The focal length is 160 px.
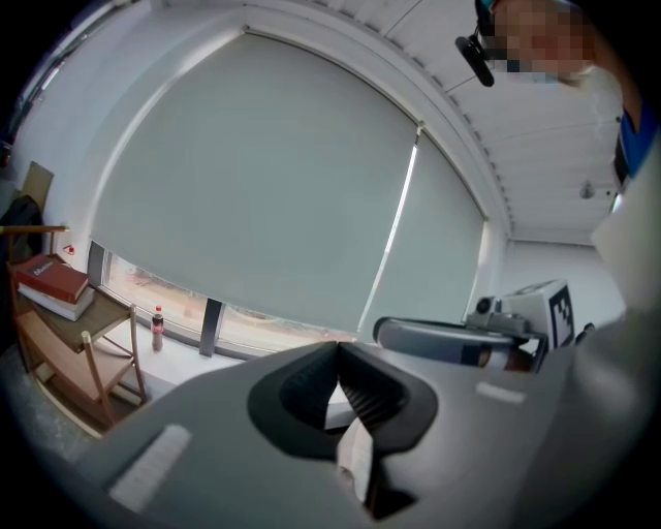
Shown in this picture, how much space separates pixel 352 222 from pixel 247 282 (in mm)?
627

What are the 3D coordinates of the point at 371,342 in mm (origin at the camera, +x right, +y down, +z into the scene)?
(254, 557, 1016)

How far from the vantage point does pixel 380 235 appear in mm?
940

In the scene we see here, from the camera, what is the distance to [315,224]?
2.525 ft

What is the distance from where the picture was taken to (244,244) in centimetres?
64.4

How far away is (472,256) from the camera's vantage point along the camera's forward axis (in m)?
1.603

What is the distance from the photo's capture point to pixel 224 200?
1.921 feet

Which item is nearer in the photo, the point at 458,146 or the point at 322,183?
the point at 322,183

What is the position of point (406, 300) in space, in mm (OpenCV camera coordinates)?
(542, 277, 1110)

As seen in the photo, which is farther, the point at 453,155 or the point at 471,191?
the point at 471,191

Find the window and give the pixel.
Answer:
(270, 187)

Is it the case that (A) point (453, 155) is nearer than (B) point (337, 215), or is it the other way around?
(B) point (337, 215)

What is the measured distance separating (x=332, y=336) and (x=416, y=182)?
132.7 cm

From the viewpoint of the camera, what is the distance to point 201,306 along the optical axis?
0.723 m

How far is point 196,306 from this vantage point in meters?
0.709

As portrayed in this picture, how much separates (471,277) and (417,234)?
4.430ft

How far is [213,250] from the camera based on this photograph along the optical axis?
0.588 meters

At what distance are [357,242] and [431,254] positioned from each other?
74.2 cm
